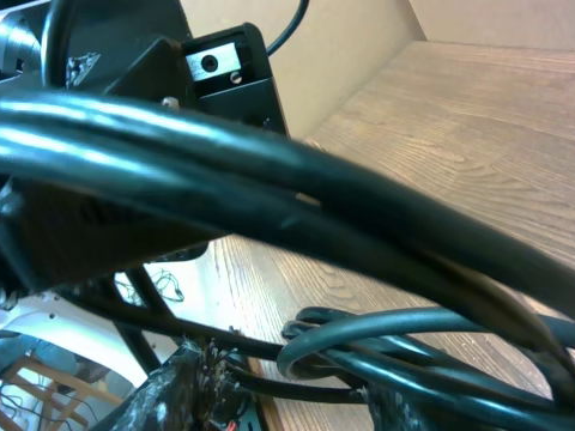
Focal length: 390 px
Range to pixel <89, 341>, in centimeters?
42.8 cm

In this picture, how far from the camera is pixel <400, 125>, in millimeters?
816 mm

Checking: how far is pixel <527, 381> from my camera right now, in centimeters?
38.1 cm

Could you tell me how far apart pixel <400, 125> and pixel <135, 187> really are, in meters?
0.834 m

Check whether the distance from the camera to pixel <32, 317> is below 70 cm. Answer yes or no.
yes

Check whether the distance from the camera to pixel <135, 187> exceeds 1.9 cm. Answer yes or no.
yes

